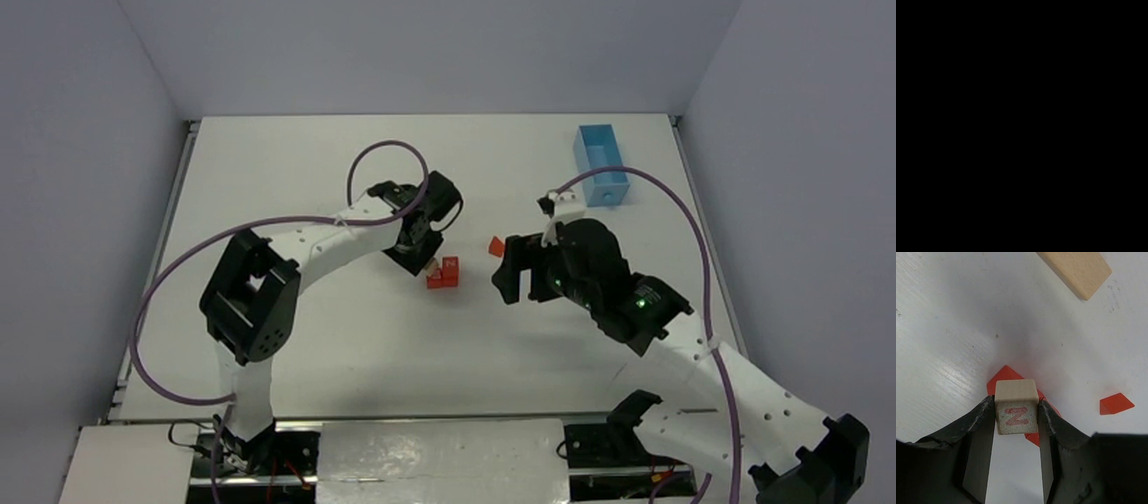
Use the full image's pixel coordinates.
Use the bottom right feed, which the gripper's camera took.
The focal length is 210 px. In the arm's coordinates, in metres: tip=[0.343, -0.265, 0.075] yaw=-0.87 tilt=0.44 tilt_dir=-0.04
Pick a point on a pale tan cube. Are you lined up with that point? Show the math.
Pale tan cube: at (1017, 412)
Spot straight below the gripper: (1016, 402)
Gap right in the picture ≈ -0.002 m
Gap up in the picture ≈ 0.001 m
Picture right, in the arm's axes = (cos(yaw), sin(yaw)) = (cos(-0.87), sin(-0.87)) = (0.645, -0.764)
Picture up, in the arm's axes = (-sin(yaw), cos(yaw)) = (0.764, 0.645)
Move = gap right * picture right + gap up * picture up = -0.002 * (0.645, -0.764) + 0.001 * (0.764, 0.645) = (-0.001, 0.002) m
New position = tip + move = (0.343, -0.265) + (-0.001, 0.002) = (0.342, -0.263) m
Length of the move = sqrt((-0.001)^2 + 0.002^2) = 0.002 m
Lined up (within 0.02 m)? 0.002 < 0.02, so yes
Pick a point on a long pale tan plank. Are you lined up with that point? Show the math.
Long pale tan plank: at (1075, 270)
Spot straight below the gripper: (1016, 402)
Gap right in the picture ≈ 0.058 m
Gap up in the picture ≈ 0.082 m
Picture right, in the arm's axes = (cos(yaw), sin(yaw)) = (cos(-0.87), sin(-0.87)) = (0.645, -0.764)
Picture up, in the arm's axes = (-sin(yaw), cos(yaw)) = (0.764, 0.645)
Move = gap right * picture right + gap up * picture up = 0.058 * (0.645, -0.764) + 0.082 * (0.764, 0.645) = (0.100, 0.009) m
New position = tip + move = (0.343, -0.265) + (0.100, 0.009) = (0.443, -0.256) m
Length of the move = sqrt(0.100^2 + 0.009^2) = 0.100 m
Lined up (within 0.02 m)? 0.100 >= 0.02, so no
